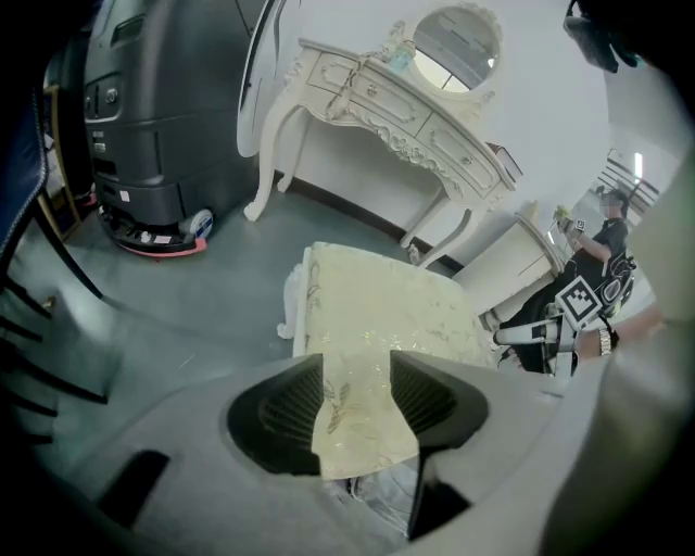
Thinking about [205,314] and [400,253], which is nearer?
[205,314]

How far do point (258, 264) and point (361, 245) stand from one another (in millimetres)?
591

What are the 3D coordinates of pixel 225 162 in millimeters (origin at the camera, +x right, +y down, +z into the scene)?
(-484, -429, 459)

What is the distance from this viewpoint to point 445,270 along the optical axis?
1.380m

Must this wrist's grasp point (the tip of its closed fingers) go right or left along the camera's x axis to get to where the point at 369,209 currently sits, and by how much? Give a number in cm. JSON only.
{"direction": "right", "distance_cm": 11.4}

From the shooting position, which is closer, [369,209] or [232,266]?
[232,266]

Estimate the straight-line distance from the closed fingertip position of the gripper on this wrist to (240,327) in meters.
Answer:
0.530

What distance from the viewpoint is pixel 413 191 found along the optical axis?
3.234 ft

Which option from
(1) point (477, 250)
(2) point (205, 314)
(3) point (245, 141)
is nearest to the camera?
(2) point (205, 314)

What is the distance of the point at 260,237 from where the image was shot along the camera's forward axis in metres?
0.686

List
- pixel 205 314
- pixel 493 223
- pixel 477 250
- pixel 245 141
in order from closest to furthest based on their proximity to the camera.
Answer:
pixel 205 314
pixel 245 141
pixel 493 223
pixel 477 250

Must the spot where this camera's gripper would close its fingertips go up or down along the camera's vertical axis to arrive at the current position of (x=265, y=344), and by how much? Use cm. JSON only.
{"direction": "down", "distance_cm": 17.6}

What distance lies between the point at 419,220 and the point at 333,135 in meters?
0.766

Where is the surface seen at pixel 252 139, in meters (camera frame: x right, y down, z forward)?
(-0.416, -0.565, 0.505)

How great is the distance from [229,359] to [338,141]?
1141 millimetres

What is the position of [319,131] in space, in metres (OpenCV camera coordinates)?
(-0.186, -0.816, 0.752)

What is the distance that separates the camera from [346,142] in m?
0.797

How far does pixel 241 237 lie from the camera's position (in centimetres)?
63.8

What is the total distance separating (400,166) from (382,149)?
0.149 m

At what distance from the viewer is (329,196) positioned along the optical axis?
103.7 centimetres

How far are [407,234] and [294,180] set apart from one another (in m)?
0.870

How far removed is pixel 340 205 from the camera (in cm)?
108.8

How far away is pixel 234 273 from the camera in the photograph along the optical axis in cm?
54.4

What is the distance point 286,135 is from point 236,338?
102.4 cm

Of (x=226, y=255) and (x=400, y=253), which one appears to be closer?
(x=226, y=255)

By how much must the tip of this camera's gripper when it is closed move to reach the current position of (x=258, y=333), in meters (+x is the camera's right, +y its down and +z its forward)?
(-0.317, 0.143, 0.374)

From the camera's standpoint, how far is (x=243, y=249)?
2.015 ft
